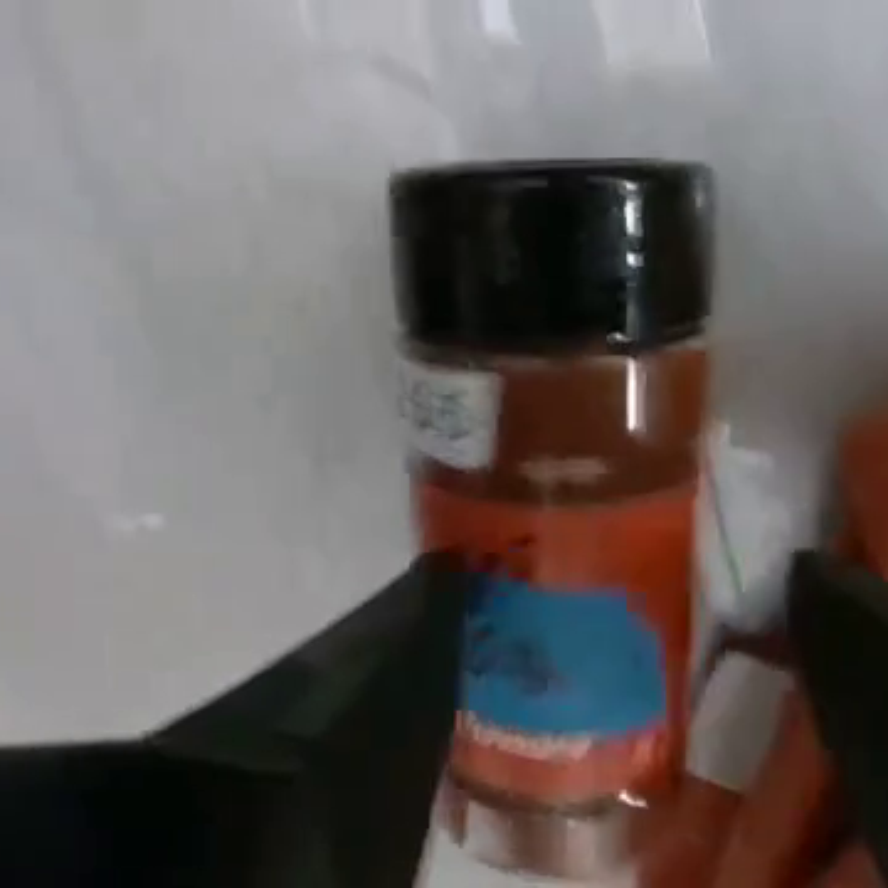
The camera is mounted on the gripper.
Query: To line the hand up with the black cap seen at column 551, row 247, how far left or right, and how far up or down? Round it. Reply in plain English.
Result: Correction is 0.01m to the left and 0.04m up.
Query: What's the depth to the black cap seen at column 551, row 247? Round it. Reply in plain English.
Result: Approximately 0.09m.
